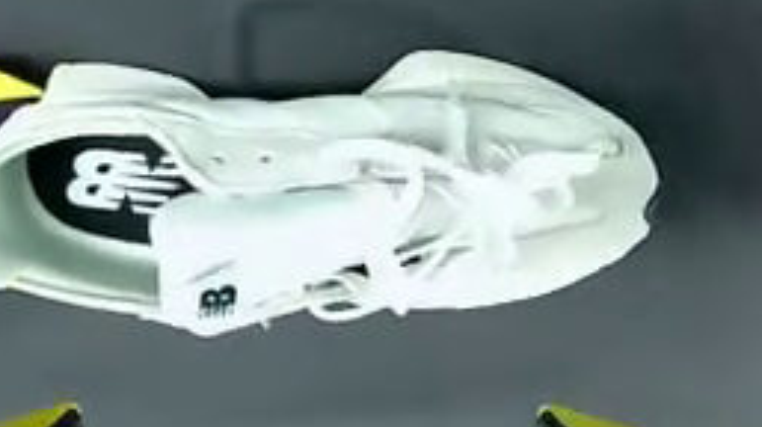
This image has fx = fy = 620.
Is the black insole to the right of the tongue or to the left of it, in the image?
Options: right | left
left
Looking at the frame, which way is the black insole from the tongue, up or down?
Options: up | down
up
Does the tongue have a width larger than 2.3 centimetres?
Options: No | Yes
Yes
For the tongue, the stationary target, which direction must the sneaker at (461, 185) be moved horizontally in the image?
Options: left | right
left
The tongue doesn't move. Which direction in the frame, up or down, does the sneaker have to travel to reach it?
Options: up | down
down
